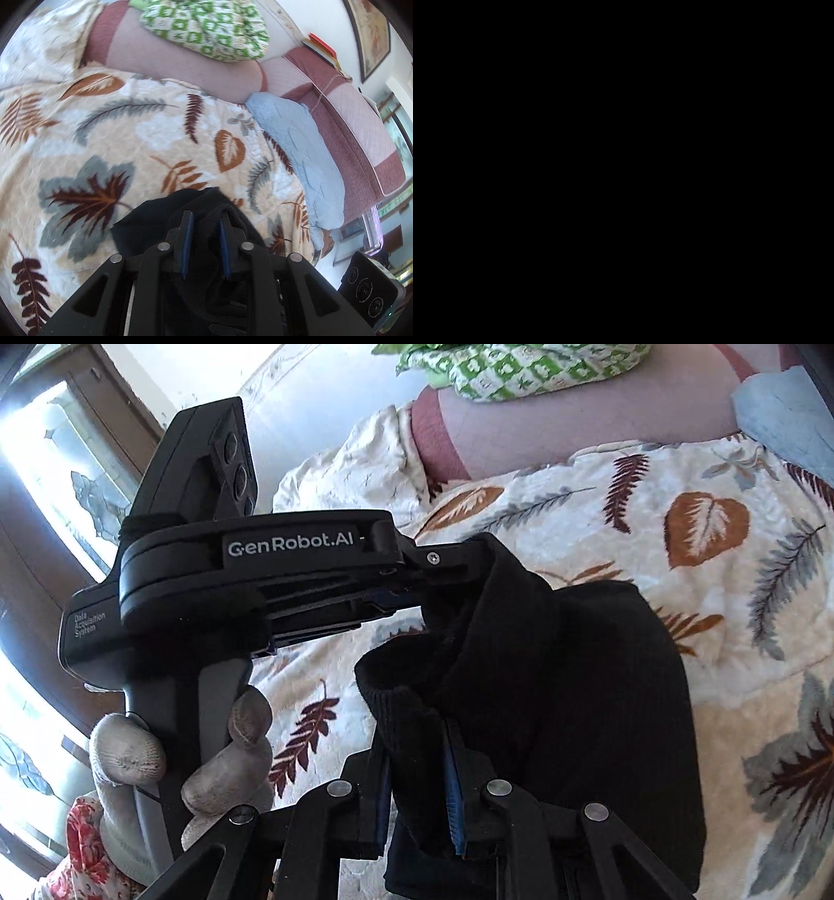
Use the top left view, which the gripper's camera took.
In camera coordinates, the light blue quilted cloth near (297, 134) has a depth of 0.500 meters.
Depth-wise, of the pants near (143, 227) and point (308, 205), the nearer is the pants near (143, 227).
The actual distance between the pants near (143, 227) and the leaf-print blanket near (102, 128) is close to 0.183 meters.
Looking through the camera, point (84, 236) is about 0.132 meters away.
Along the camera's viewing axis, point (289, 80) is 0.658 meters out.
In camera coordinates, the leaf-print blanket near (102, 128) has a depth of 0.222 meters.
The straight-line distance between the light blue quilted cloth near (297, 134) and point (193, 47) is 0.456 meters.
